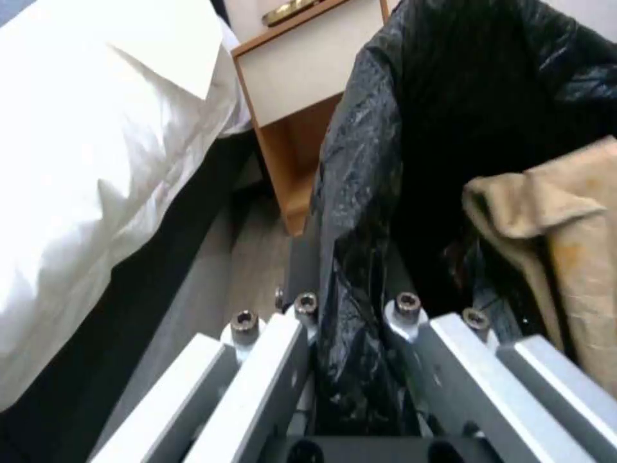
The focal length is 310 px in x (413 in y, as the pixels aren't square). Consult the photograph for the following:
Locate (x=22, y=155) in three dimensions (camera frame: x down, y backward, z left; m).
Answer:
(-0.056, -0.317, 0.291)

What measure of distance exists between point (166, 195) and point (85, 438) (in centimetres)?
28.6

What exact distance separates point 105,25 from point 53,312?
0.348m

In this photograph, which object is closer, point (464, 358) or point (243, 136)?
point (464, 358)

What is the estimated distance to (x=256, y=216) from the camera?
1.179 meters

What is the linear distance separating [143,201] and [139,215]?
0.062 feet

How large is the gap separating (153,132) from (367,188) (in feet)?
1.662

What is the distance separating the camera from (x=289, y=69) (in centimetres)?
80.3

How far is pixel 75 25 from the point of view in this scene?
1.514 feet

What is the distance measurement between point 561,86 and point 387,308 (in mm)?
155

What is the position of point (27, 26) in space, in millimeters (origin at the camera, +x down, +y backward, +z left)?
(-197, -404, 363)

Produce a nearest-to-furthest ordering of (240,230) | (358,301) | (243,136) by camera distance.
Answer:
1. (358,301)
2. (243,136)
3. (240,230)

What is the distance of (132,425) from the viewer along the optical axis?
2.49 inches

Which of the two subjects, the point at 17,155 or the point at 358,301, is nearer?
the point at 358,301

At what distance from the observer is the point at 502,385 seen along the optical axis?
65 mm

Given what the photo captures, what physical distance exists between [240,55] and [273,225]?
0.430 metres

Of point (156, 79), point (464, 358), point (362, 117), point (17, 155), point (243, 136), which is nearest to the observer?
point (464, 358)

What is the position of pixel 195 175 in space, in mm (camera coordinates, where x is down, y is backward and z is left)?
(-89, -690, 246)

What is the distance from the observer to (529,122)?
0.180 m

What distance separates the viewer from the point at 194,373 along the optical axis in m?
0.075

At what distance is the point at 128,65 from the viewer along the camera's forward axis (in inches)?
19.68

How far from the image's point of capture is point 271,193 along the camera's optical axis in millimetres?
1257
